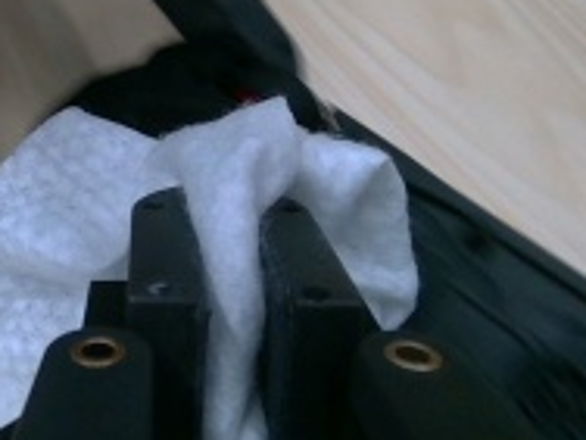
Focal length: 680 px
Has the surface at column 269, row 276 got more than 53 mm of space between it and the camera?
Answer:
yes
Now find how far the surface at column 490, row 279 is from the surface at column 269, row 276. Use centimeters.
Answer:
3.6 cm
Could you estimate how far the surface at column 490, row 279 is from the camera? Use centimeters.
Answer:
It's roughly 10.1 cm from the lens.
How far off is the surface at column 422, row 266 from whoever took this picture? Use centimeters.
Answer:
Approximately 10.2 cm.
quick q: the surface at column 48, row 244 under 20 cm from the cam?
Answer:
yes
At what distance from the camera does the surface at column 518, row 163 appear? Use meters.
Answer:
It's roughly 0.176 m from the lens.
